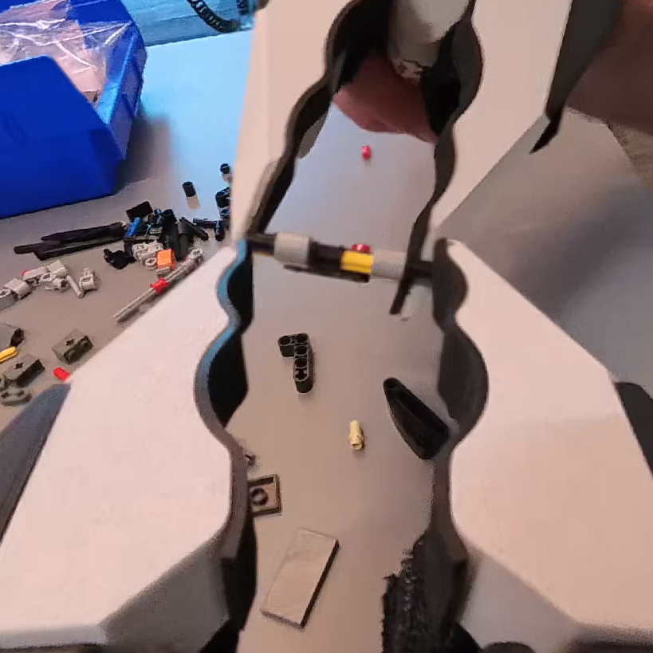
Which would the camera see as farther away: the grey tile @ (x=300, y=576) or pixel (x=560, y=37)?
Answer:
The grey tile @ (x=300, y=576).
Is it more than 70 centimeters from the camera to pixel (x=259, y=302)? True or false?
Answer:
False.
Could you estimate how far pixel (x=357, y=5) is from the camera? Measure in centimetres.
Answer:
~16.6 centimeters.
